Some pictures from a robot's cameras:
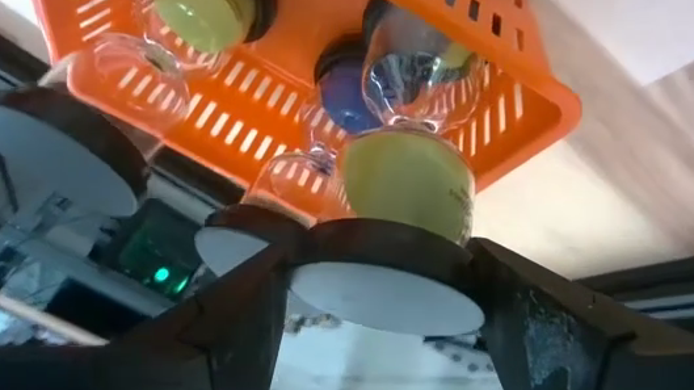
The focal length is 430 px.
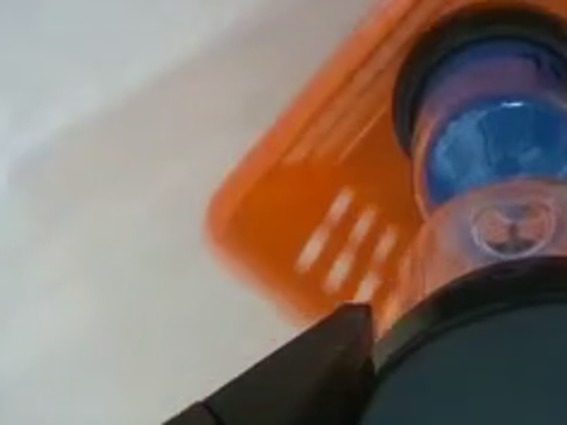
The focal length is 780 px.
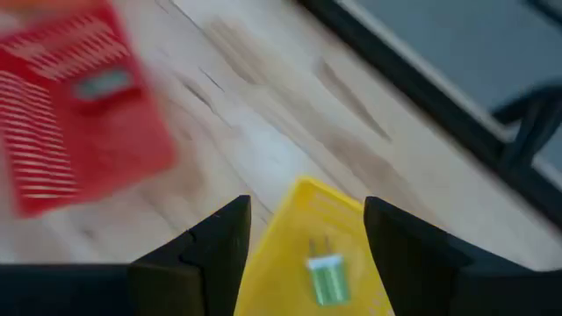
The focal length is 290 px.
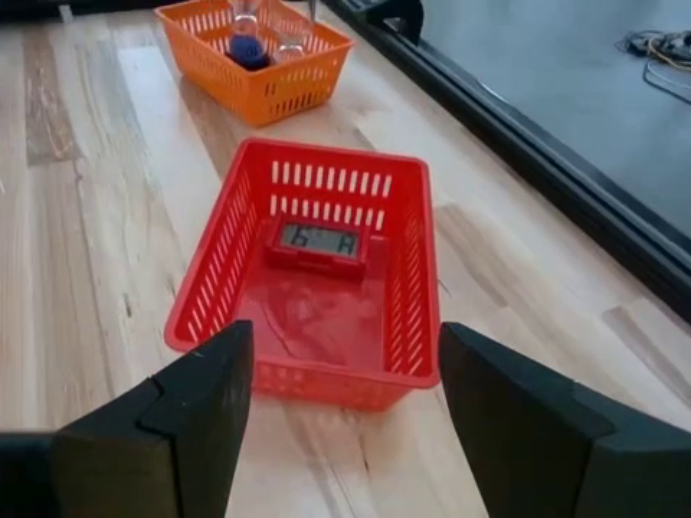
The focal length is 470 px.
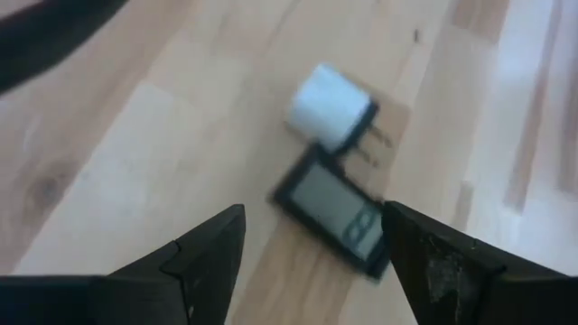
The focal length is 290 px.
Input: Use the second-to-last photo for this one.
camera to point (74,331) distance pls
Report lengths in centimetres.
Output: 24.1 cm
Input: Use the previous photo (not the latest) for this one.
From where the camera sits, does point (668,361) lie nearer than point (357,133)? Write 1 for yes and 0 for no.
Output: 1
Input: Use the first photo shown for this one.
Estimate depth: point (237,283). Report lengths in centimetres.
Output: 7.9 cm
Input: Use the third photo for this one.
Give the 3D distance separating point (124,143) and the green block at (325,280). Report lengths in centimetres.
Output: 21.6 cm
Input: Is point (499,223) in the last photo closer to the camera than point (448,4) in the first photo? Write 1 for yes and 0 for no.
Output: 0
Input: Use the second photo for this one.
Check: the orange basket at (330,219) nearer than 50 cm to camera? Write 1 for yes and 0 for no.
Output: 1
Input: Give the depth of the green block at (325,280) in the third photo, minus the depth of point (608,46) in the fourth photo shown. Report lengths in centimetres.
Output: -277.8 cm
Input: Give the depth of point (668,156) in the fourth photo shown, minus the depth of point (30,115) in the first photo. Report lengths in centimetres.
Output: 209.5 cm
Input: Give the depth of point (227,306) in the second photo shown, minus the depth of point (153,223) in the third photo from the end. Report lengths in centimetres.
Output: -3.6 cm
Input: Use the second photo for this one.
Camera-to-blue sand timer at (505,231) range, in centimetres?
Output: 9.0 cm
